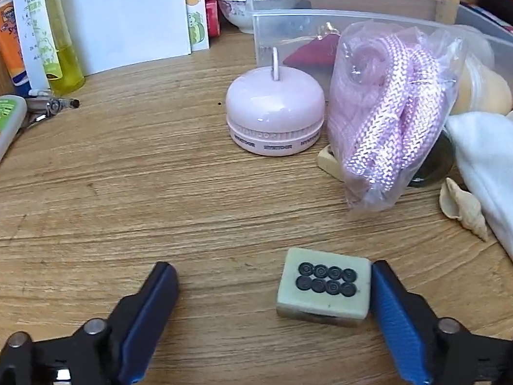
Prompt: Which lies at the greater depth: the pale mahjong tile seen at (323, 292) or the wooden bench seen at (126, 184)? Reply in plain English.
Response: Out of the pale mahjong tile seen at (323, 292) and the wooden bench seen at (126, 184), the one further from the camera is the wooden bench.

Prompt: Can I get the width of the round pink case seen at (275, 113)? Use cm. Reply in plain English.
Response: The breadth of the round pink case seen at (275, 113) is about 6.2 centimetres.

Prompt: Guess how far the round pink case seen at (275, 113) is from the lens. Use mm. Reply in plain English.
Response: The round pink case seen at (275, 113) sits 159 millimetres from the camera.

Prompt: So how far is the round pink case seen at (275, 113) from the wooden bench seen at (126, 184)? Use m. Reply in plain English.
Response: A string stretched from the round pink case seen at (275, 113) to the wooden bench seen at (126, 184) would measure 0.097 metres.

